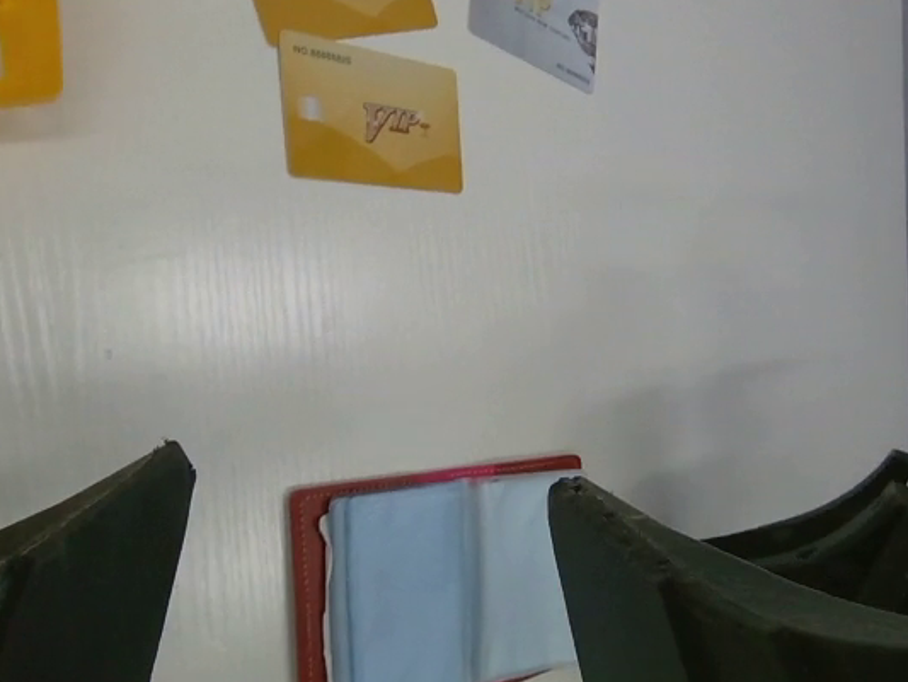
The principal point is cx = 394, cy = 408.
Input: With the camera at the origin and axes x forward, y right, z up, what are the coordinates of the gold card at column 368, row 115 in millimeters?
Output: (268, -10, 118)
